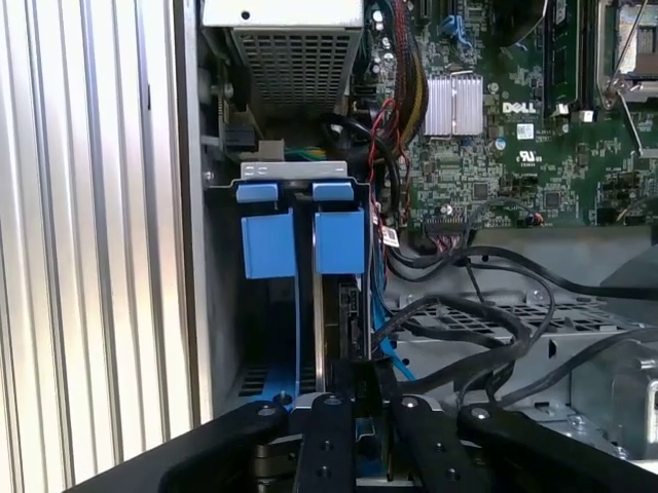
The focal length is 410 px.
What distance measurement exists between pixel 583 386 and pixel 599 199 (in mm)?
167

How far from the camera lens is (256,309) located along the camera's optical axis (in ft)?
0.959

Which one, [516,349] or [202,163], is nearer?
[202,163]

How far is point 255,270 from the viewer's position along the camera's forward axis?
171 mm

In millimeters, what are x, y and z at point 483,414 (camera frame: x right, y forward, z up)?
(39, 101, -41)

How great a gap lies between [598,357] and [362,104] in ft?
0.719

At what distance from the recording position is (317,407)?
0.108 meters

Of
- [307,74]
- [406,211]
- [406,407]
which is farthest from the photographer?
[406,211]

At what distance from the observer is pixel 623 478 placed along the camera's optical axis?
0.249 feet

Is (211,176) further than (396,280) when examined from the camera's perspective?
No

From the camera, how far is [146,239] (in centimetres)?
31.7

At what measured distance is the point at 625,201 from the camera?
32.3 centimetres

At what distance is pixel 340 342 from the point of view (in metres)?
0.181

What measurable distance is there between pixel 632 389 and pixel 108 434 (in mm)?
356

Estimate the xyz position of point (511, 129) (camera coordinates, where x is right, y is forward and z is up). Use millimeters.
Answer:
(142, 313, 95)

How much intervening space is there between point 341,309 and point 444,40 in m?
0.237

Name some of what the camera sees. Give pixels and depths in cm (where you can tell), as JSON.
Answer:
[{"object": "thin blue cable", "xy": [388, 348]}, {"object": "disk", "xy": [343, 309], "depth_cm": 18.0}, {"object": "perforated metal cage", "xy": [484, 319], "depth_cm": 27.8}]

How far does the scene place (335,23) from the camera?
158 mm
